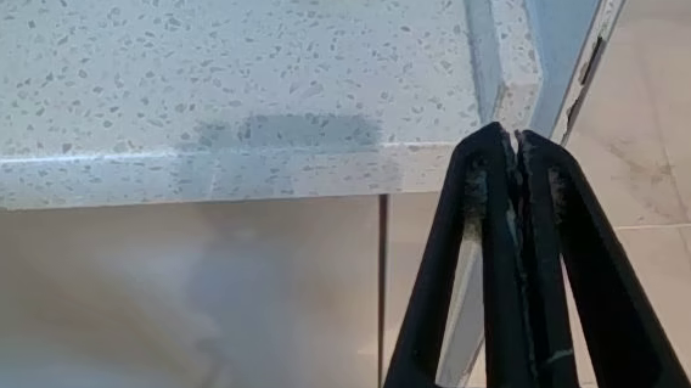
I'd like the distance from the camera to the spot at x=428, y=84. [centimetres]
30.5 centimetres

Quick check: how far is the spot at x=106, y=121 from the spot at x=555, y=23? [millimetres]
168 millimetres

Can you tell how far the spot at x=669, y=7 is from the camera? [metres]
0.205 metres

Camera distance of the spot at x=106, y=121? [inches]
11.9 inches

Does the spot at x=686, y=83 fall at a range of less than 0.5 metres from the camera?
yes

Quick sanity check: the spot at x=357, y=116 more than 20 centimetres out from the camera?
yes

